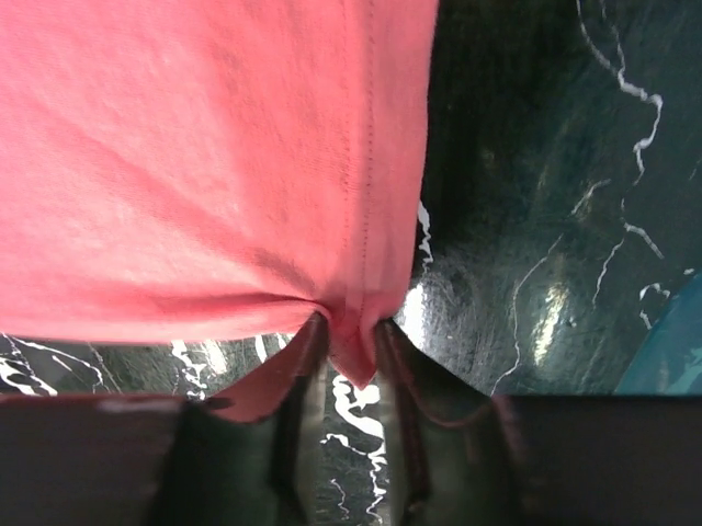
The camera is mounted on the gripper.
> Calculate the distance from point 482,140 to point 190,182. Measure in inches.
approximately 3.1 inches
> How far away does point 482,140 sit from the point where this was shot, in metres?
approximately 0.105 metres
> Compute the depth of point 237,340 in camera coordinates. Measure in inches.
approximately 6.6 inches
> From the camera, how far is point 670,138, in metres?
approximately 0.099 metres
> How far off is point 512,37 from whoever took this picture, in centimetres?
approximately 9.0 centimetres
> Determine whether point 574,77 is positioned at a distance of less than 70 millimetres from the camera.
no
